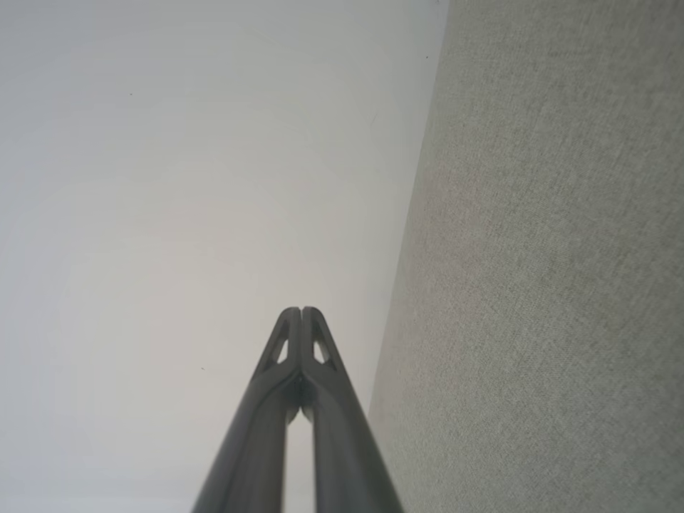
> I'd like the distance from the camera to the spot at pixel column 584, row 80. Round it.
Maybe 16 cm.
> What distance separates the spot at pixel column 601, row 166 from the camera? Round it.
Its depth is about 15 cm.
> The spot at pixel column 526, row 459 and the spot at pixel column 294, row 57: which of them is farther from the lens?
The spot at pixel column 294, row 57, it's more distant.
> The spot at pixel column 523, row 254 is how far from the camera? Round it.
20 cm.
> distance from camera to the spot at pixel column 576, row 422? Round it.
Close to 16 cm.
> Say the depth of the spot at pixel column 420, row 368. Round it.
Around 33 cm.
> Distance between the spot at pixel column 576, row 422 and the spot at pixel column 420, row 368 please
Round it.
~17 cm
